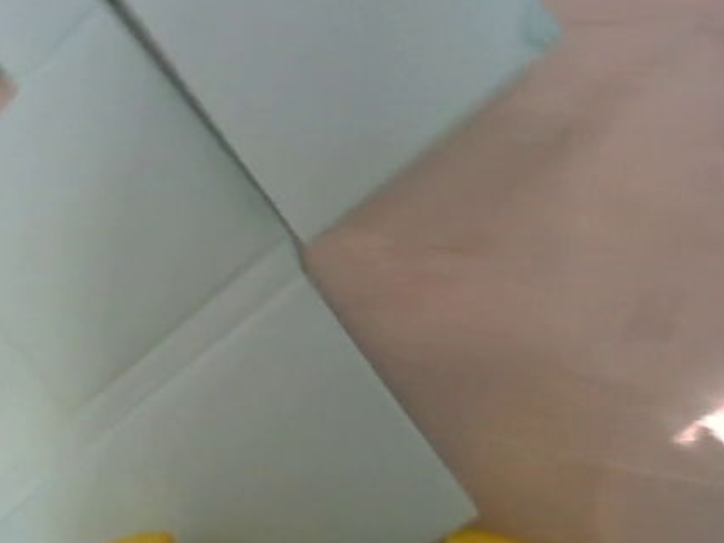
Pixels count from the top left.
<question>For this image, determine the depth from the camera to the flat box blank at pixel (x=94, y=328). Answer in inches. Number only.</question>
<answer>3.7</answer>
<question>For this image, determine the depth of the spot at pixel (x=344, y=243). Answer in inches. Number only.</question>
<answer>3.5</answer>
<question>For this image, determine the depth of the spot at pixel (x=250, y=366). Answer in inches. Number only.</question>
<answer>3.6</answer>
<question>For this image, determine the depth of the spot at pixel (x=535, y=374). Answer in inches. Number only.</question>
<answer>3.5</answer>
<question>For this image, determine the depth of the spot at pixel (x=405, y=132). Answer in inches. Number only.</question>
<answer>3.4</answer>
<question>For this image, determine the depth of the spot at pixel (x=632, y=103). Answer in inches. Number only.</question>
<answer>3.3</answer>
